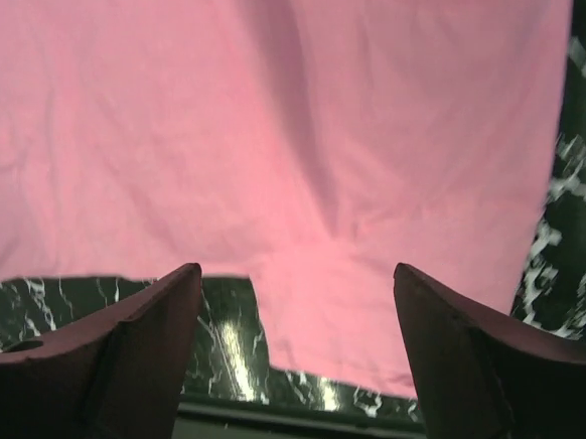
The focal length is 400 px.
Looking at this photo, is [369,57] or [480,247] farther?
[480,247]

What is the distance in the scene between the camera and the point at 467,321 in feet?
0.287

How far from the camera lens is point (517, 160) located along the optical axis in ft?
0.749

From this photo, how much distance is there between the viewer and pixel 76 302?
1.348 feet

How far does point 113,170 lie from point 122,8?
12.1 cm

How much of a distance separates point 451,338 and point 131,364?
0.242ft

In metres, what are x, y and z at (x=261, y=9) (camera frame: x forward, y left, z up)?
(0.234, 0.019, 0.125)

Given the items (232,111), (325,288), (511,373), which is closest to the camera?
(511,373)

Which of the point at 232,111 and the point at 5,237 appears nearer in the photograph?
the point at 232,111

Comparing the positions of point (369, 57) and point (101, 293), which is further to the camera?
point (101, 293)

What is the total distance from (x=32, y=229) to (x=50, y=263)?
3.8 cm

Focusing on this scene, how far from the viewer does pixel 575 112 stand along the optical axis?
0.210 m

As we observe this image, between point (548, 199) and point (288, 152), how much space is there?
0.541 feet

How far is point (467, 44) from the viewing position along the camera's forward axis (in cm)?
21.2

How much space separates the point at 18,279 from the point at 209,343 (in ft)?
0.742

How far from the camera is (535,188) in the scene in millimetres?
231

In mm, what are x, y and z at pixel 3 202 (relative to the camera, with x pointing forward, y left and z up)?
(378, 276, 16)

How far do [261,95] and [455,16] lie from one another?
0.122 meters

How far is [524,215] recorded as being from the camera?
0.239 metres

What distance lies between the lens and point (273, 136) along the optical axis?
10.54 inches

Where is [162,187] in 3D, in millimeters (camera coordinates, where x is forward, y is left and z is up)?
(313, 103, 25)

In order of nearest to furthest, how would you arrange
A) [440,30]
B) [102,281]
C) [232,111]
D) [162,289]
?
[162,289] → [440,30] → [232,111] → [102,281]

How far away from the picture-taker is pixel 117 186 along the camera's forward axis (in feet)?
1.069
